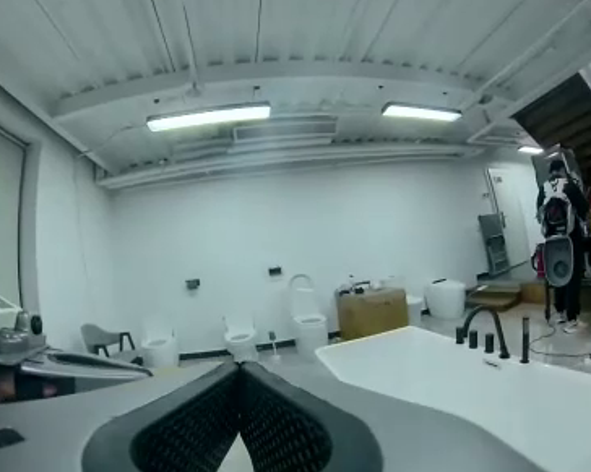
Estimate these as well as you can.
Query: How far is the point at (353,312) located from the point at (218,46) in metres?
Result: ~3.08 m
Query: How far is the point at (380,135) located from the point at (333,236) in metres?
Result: ~1.81 m
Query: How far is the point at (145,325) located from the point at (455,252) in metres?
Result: ~4.84 m
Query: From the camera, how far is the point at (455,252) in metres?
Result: ~3.98 m
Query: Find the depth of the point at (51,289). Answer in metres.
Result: ~1.47 m
